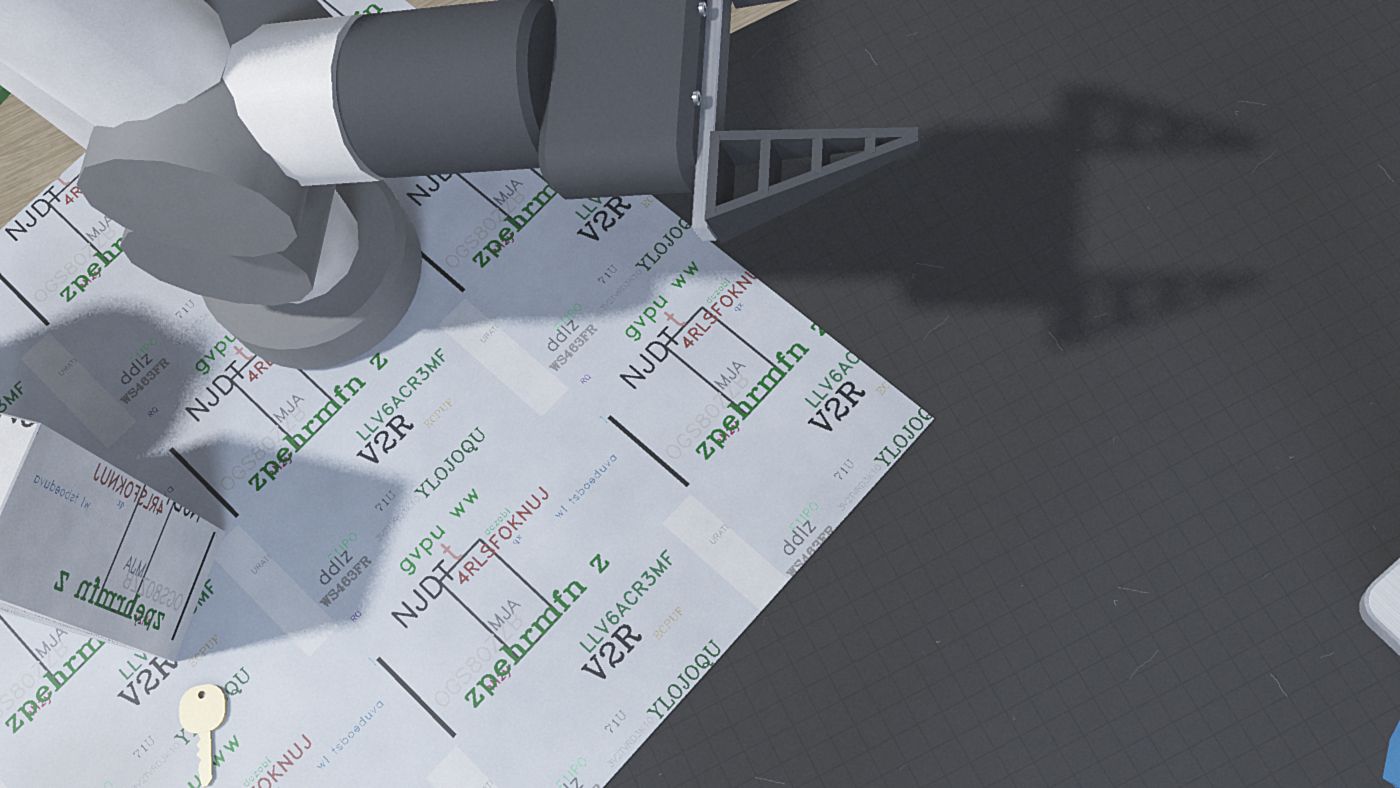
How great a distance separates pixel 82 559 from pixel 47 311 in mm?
215

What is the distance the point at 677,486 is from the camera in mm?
671

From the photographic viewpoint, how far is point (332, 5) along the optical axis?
78.7 centimetres

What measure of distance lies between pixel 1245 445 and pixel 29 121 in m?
1.75

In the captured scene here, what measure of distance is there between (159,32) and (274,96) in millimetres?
43

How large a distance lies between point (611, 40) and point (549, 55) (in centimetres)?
2.5

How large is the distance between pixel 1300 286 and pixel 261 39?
1.562 ft

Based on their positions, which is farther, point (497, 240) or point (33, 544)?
point (497, 240)

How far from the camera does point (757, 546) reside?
0.66 metres

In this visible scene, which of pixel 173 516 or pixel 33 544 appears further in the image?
pixel 173 516

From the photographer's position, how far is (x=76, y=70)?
0.49 m

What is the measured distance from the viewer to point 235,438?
2.312 feet

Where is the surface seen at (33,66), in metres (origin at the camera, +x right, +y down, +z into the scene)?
(-0.227, -0.112, 0.485)

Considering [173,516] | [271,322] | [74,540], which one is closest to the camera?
[74,540]

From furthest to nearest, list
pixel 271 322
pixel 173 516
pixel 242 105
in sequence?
pixel 271 322, pixel 173 516, pixel 242 105

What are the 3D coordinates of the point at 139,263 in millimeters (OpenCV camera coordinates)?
(-246, -57, 625)

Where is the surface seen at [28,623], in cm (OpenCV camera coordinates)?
(-32.2, 11.0, 68.4)

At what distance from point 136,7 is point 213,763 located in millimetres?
344

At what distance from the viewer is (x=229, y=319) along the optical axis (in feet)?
2.26

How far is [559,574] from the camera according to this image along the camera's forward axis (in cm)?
66.3

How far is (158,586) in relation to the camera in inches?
25.19

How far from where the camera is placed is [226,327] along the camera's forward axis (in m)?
0.69

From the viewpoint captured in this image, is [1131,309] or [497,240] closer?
[1131,309]
